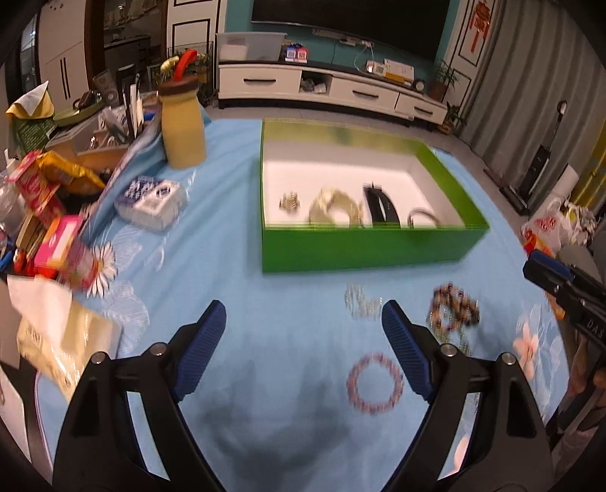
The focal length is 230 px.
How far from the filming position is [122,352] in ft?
0.481

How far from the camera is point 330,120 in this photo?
1.577m

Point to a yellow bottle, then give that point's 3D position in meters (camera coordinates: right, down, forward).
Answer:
(184,125), at (-0.169, -0.163, 0.271)

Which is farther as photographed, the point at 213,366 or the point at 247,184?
the point at 247,184

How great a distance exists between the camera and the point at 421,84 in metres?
1.604

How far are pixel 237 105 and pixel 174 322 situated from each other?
1.807 metres

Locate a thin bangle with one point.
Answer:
[423,217]

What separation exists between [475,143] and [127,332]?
9.704ft

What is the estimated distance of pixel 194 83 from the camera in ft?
0.787

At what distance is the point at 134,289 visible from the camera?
0.187 m

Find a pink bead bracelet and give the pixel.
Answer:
(375, 381)

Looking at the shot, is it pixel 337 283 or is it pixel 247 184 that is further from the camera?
pixel 247 184

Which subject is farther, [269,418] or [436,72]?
[436,72]

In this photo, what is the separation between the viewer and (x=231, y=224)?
25.9 centimetres

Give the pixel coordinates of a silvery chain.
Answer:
[361,303]

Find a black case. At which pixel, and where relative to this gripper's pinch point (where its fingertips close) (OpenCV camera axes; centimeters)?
(382, 206), offset (10.0, -7.7, 14.5)

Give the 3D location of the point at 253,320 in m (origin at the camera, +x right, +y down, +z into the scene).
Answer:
(-0.044, 0.071, 0.195)

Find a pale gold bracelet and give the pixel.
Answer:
(333, 208)

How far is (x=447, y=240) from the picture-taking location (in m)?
0.223

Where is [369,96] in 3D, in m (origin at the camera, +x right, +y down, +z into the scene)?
(0.541, -1.161, 1.565)

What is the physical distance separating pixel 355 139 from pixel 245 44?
4.976 ft

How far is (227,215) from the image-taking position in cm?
26.7

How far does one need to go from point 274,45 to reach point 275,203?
1.591 metres
